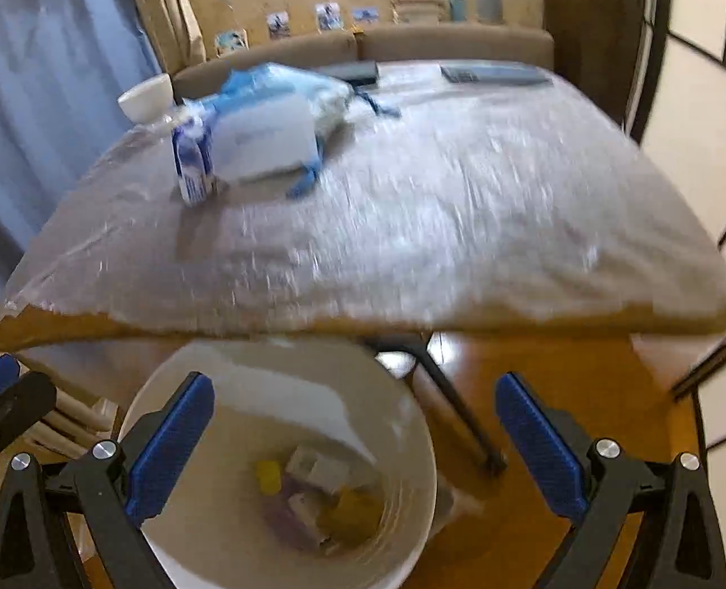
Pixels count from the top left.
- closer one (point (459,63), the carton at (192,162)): the carton at (192,162)
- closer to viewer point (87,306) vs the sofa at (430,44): point (87,306)
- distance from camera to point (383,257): 18.8 cm
